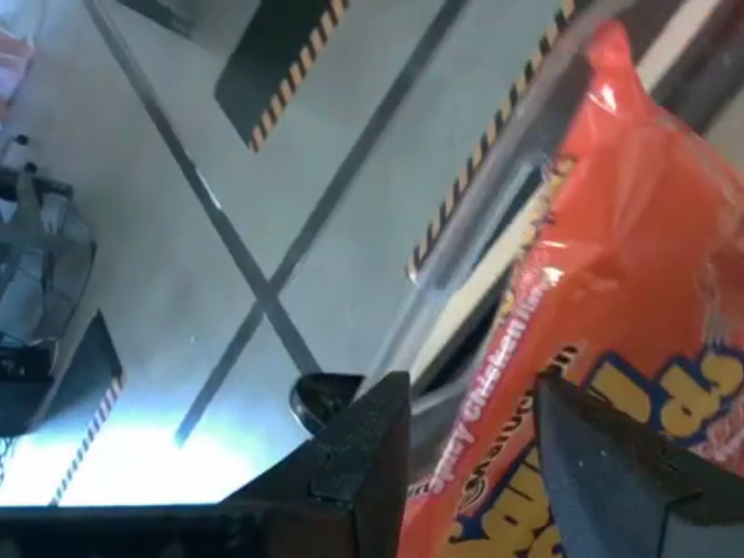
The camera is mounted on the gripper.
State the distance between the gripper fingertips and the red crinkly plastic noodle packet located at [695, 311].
54 mm
